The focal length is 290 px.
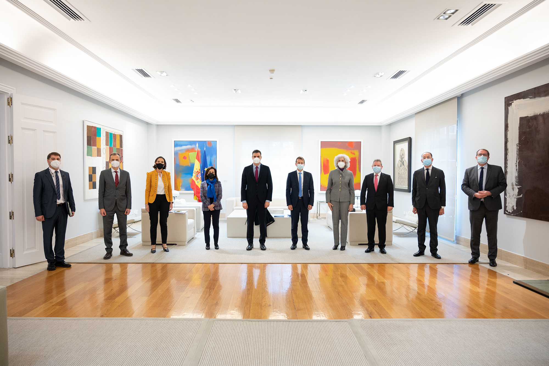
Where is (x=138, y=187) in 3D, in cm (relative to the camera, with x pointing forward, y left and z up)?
(870, 407, -12)

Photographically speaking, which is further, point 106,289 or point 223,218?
point 223,218

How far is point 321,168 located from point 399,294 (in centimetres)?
683

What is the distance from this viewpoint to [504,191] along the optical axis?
4.77m

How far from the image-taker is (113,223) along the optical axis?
606 centimetres

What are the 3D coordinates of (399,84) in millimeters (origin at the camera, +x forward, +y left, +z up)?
(7000, -3001, 2370)

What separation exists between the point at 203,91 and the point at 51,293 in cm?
568

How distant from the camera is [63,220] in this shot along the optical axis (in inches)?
176

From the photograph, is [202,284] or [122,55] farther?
[122,55]

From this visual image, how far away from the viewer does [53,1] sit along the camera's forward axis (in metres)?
3.61

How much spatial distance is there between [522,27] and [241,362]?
5604 mm

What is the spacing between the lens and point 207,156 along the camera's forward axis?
9.88 metres

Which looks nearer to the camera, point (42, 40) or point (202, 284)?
point (202, 284)

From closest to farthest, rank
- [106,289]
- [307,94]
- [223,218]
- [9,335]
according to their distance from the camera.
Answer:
[9,335]
[106,289]
[307,94]
[223,218]

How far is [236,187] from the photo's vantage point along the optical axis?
9898 millimetres

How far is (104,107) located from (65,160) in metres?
1.95

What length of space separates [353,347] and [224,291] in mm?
1672

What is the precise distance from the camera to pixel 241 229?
6539mm

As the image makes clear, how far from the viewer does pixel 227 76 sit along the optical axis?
6.38 metres

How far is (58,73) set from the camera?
493cm

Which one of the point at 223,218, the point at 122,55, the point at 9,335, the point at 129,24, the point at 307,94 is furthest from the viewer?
the point at 223,218

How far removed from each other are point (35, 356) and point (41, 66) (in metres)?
4.33

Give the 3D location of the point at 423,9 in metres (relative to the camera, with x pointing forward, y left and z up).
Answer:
(3.77, -1.93, 2.25)
